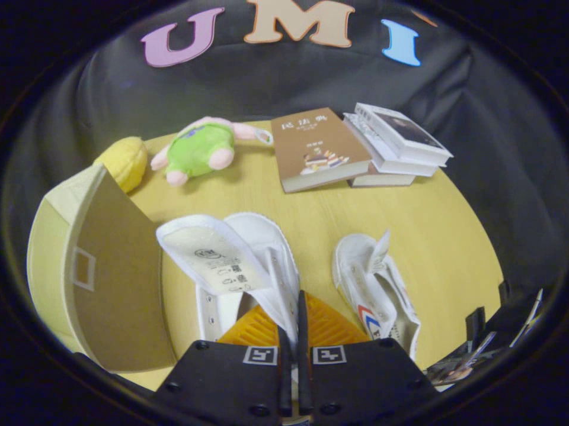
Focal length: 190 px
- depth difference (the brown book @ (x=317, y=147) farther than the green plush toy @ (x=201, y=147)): 5.9 cm
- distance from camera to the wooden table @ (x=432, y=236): 31.0 cm
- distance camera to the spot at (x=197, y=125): 31.3 cm
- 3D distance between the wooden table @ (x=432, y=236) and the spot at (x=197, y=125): 53.2 cm
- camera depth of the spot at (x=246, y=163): 40.5 cm
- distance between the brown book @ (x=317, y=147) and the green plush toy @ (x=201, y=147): 21.8 cm
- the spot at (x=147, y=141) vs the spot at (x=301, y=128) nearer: the spot at (x=301, y=128)
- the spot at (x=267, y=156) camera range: 42.1 cm
